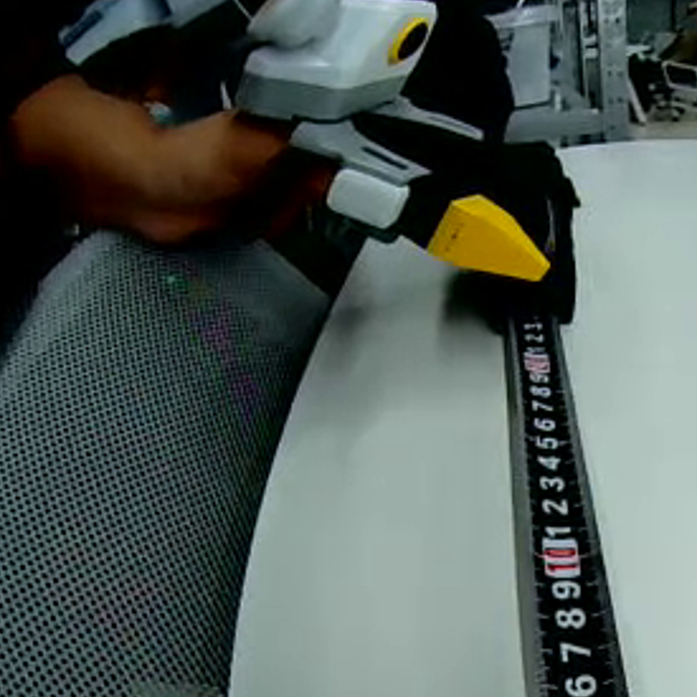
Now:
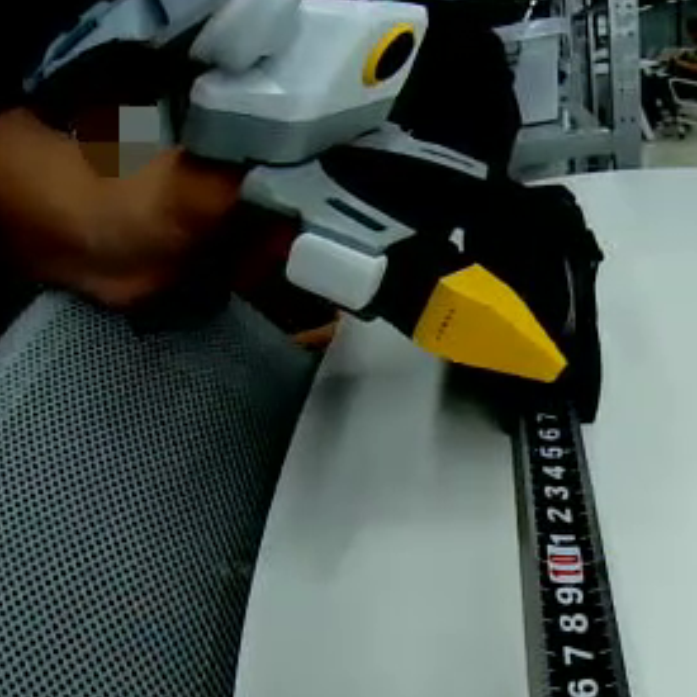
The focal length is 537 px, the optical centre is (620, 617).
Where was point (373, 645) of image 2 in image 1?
[380, 498]
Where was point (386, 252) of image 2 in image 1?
[409, 183]
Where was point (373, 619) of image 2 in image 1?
[381, 480]
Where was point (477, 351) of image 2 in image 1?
[479, 257]
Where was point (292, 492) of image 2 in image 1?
[313, 399]
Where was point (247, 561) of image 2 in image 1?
[267, 463]
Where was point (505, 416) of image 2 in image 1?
[500, 331]
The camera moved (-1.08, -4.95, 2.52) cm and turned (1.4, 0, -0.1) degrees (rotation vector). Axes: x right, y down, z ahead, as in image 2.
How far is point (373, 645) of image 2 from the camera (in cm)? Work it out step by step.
In image 1: (380, 498)
Lens distortion: too large to triangulate
Estimated depth ~ 16.2 cm
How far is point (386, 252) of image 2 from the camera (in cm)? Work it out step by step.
In image 1: (409, 183)
Lens distortion: too large to triangulate
Estimated depth ~ 12.7 cm
